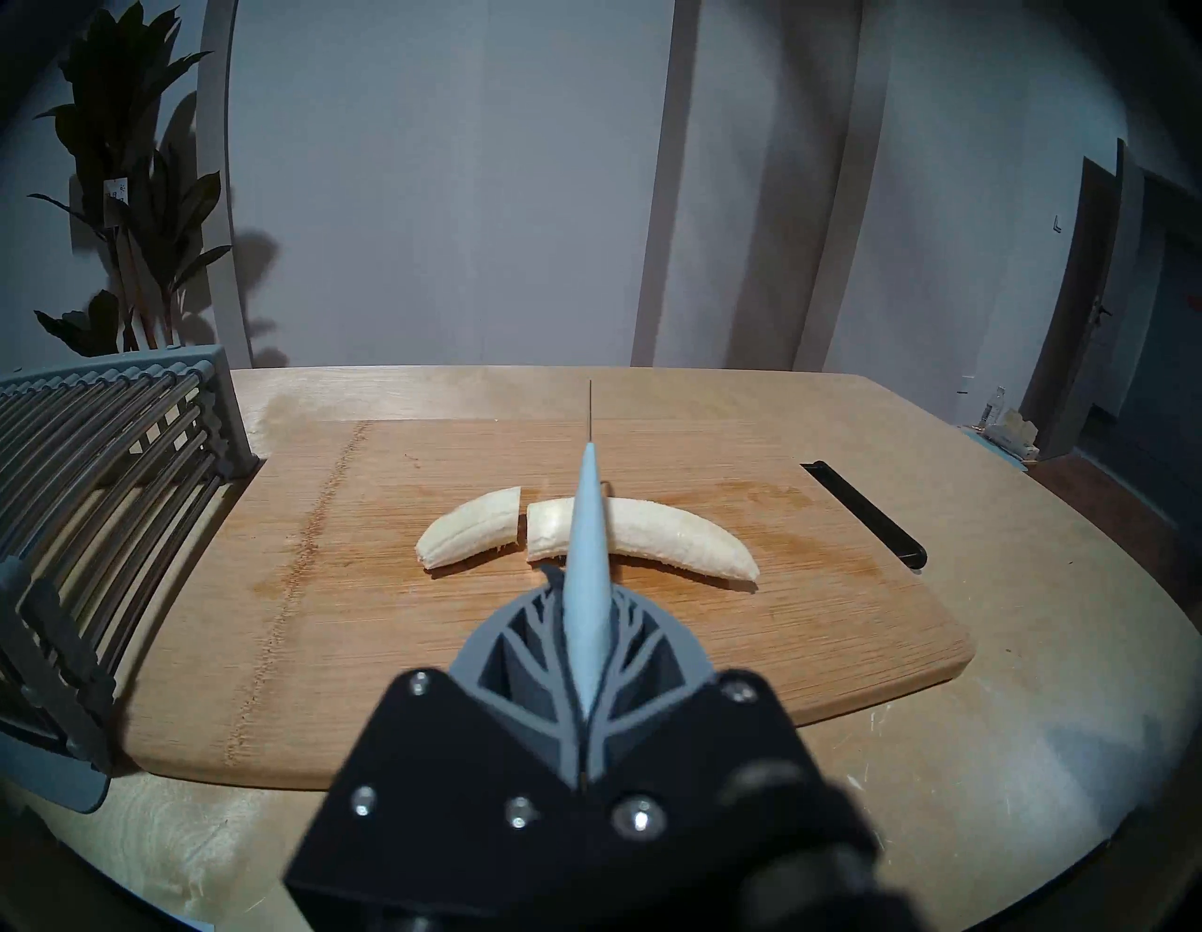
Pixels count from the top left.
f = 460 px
is the banana at pixel x=481, y=525 thinner than 4 cm across
Return a boolean.
Answer:
True
Estimate the physical length of the banana at pixel x=481, y=525 from the picture. Roughly is fine. Use a full sentence.
Answer:
Judging from the image, the banana at pixel x=481, y=525 is about 5 cm long.
Estimate, in the real 3D scene, the distance from the cutting board at pixel x=306, y=603 to the banana at pixel x=481, y=525. Roughly is fine. Use a full sentence.
Answer:
The direct distance between the cutting board at pixel x=306, y=603 and the banana at pixel x=481, y=525 works out to 8 cm.
